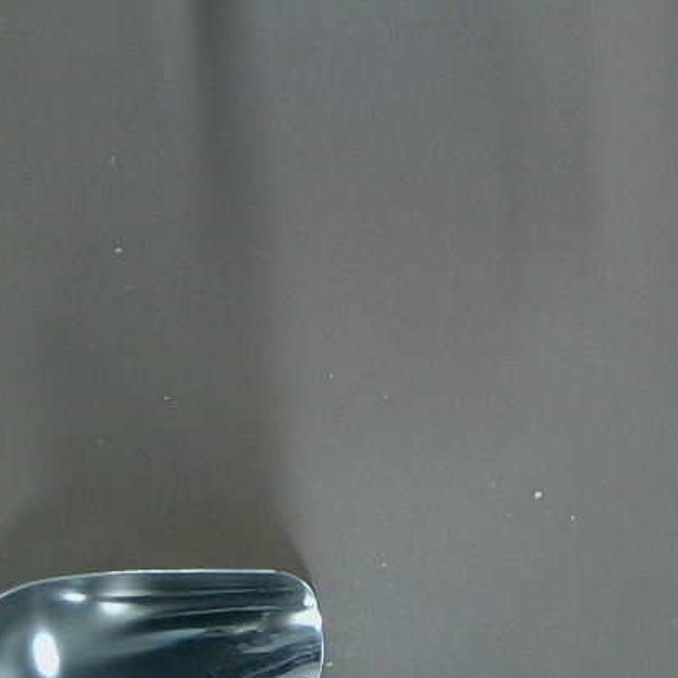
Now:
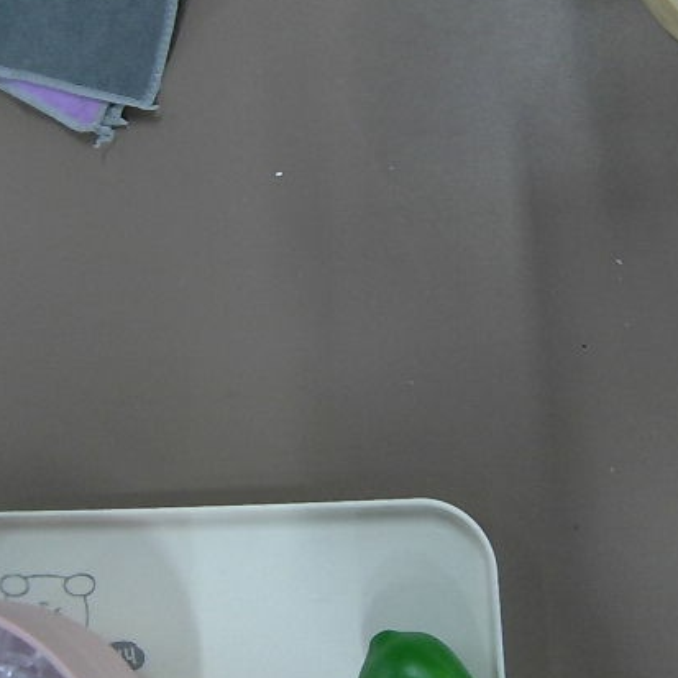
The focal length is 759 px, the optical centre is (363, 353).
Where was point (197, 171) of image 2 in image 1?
out of view
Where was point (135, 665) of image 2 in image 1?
out of view
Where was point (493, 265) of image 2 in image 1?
out of view
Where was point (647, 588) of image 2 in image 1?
[16, 327]
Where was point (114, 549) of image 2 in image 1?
out of view
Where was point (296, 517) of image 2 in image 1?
out of view
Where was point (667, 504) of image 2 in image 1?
[38, 235]
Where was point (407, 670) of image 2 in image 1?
out of view
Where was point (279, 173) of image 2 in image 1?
out of view
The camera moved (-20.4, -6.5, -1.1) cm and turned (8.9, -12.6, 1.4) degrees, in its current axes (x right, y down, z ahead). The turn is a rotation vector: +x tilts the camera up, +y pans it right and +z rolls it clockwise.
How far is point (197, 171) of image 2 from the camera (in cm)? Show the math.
Match in image 1: out of view, so can't triangulate
Depth by eye ~ 42.3 cm
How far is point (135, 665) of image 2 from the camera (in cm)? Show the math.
Match in image 1: out of view, so can't triangulate
Depth by eye ~ 40.5 cm
